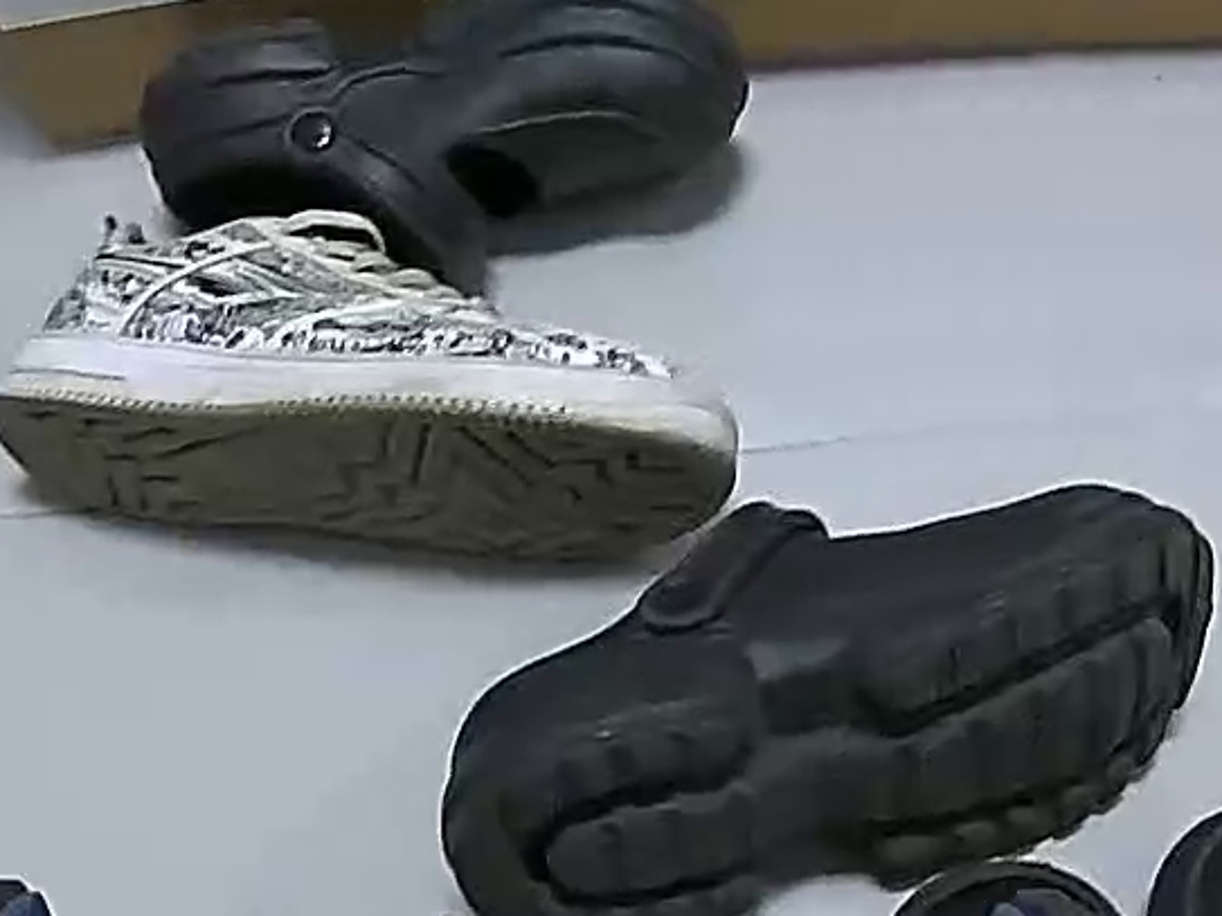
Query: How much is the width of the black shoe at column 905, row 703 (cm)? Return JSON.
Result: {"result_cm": 12.7}
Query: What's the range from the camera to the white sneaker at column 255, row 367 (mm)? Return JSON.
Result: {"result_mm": 587}
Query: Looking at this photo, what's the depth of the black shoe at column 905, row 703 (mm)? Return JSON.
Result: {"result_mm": 489}
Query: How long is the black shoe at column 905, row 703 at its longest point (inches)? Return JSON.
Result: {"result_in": 10.0}
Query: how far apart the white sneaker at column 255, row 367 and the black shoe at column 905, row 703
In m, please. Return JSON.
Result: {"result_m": 0.255}
